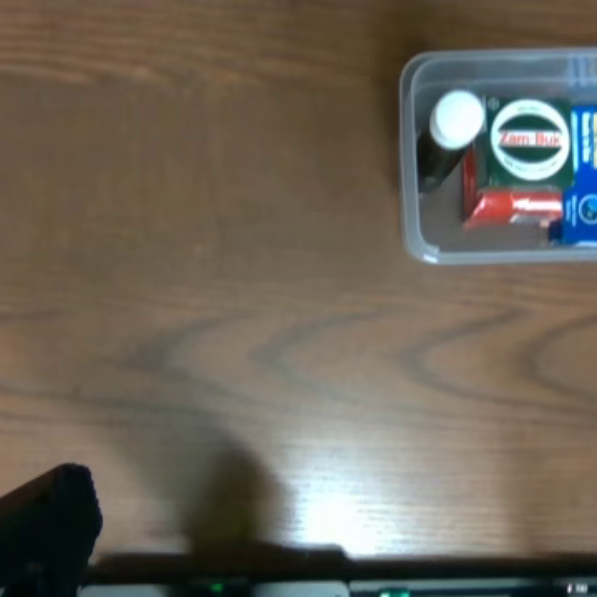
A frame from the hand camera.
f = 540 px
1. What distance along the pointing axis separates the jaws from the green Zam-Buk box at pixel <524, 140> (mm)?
309 mm
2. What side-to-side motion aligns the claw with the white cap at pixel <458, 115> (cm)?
7.0 cm to the right
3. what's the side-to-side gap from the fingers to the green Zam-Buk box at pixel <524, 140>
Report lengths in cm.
12.7 cm to the right
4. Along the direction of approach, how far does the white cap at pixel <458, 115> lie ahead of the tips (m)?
0.263 m
